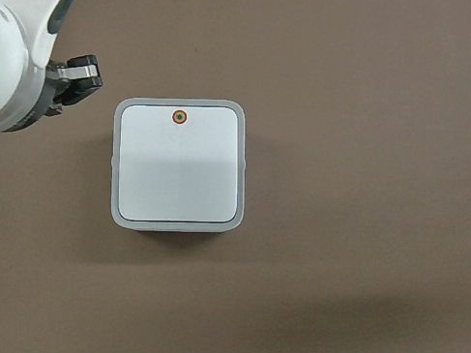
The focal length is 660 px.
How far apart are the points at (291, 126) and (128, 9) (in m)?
0.28
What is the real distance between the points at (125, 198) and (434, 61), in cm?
46.8
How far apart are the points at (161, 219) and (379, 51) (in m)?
0.39
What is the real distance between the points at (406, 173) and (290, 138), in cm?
16.2
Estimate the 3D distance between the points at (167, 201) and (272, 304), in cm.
21.6
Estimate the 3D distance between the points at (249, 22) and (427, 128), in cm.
28.2
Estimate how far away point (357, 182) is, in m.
0.88
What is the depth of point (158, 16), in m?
0.91
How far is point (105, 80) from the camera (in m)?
0.90
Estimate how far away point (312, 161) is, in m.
0.89
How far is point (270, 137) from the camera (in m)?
0.89
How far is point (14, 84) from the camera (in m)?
0.40
